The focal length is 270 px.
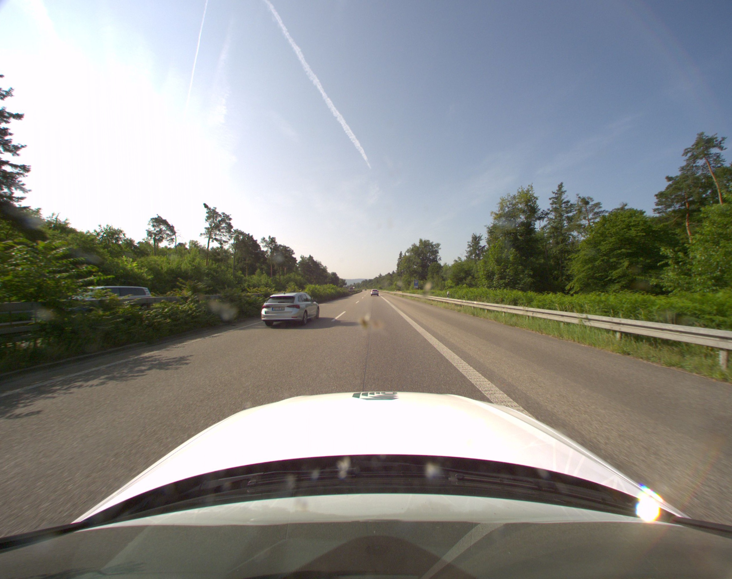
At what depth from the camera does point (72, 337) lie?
6.57 metres

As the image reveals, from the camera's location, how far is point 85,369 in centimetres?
561

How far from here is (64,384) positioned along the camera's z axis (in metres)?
4.67

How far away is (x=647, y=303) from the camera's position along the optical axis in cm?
672

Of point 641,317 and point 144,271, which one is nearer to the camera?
point 641,317

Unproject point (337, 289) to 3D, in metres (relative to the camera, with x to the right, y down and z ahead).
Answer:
(-6.46, 0.27, 52.90)

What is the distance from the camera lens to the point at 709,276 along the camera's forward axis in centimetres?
825

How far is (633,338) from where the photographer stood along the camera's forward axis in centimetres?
689

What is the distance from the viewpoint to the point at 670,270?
10.1 metres

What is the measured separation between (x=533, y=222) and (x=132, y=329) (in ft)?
169

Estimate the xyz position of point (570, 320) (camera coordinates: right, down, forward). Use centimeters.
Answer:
(594, 95, 815)

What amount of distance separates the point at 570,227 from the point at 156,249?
10717cm

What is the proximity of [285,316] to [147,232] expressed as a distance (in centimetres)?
7843

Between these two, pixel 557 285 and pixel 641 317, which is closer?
pixel 641 317

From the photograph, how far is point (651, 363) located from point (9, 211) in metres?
41.4

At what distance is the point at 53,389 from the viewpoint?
14.4 ft

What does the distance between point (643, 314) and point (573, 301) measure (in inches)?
120

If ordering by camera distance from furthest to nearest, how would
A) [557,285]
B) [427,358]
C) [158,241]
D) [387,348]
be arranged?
[158,241] → [557,285] → [387,348] → [427,358]

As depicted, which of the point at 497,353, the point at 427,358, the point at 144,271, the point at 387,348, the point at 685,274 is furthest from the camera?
the point at 144,271

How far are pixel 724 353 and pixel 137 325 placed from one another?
13443 mm

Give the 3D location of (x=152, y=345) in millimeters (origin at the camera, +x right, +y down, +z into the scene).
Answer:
(-6564, 1690, 8207)

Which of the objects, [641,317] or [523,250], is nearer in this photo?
[641,317]

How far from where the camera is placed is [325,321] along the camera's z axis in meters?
13.2
